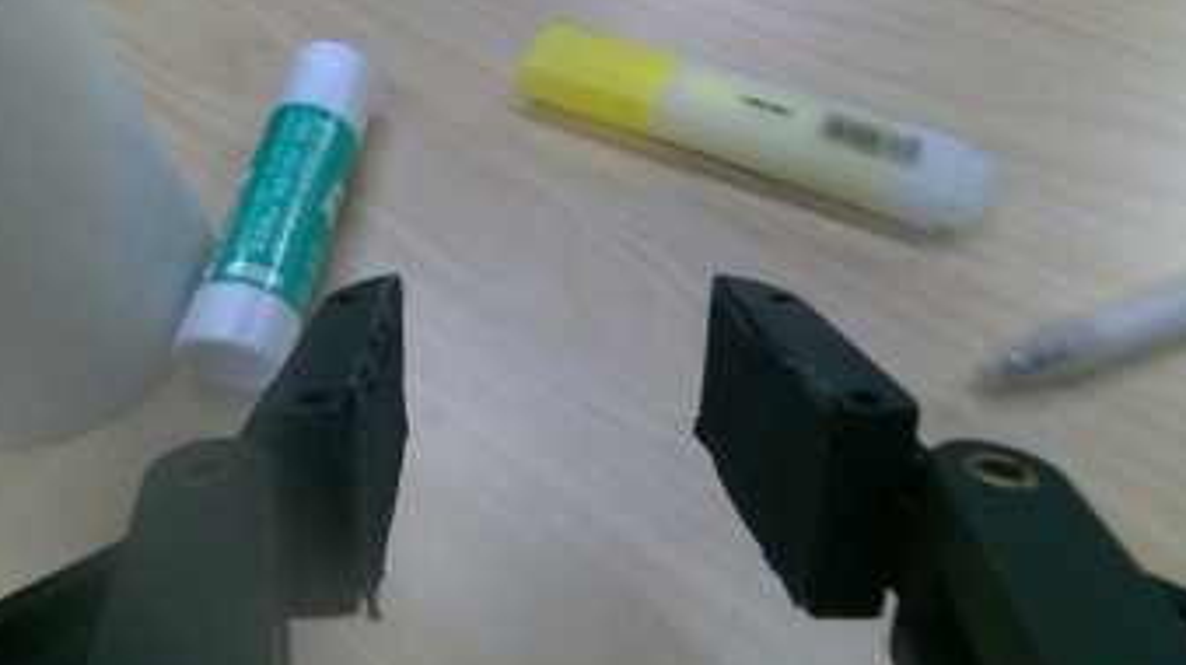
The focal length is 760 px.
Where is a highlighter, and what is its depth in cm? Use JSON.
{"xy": [897, 169], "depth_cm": 18.1}
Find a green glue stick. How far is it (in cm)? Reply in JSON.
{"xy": [253, 295], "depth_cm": 16.7}
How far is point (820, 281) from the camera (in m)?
0.182
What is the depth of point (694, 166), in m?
0.207
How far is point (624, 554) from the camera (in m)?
0.152
